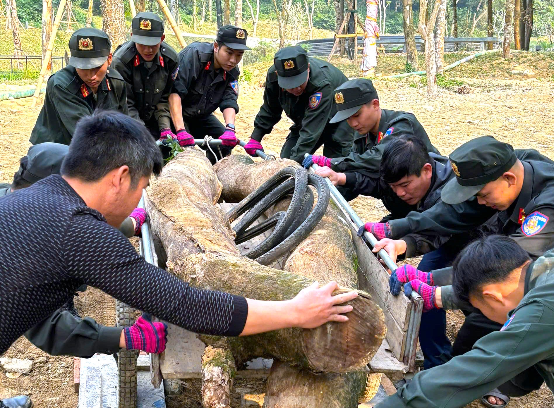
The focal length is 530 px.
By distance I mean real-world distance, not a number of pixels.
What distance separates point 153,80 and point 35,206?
12.2ft

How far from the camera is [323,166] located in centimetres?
416

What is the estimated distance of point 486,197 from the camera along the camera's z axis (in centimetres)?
274

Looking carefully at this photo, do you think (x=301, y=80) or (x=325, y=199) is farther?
(x=301, y=80)

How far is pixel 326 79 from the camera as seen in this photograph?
4890 mm

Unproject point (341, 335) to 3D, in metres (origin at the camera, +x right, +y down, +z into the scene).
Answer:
(0.23, 0.46, 1.87)

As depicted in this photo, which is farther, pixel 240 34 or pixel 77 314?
pixel 240 34

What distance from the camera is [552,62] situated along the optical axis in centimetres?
1416

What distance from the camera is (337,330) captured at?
1.87 meters

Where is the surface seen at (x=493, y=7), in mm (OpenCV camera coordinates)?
(17054, -15487, 41871)

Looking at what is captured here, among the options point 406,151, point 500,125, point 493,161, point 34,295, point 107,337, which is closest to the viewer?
point 34,295

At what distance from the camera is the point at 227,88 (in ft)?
18.3

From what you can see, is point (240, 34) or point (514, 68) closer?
point (240, 34)

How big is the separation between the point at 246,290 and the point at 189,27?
35.8 m

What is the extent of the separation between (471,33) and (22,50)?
28471 mm

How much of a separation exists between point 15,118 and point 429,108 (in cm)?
756

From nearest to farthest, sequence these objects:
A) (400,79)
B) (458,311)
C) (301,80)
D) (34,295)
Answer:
(34,295) < (458,311) < (301,80) < (400,79)

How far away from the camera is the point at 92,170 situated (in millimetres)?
1657

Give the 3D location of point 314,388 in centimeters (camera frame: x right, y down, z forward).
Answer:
(14, 70, 202)

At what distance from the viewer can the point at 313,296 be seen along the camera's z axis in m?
1.79

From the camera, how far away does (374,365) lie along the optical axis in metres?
2.32

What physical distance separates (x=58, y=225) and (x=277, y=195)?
2.10 m

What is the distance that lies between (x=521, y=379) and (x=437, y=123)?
7.81 m
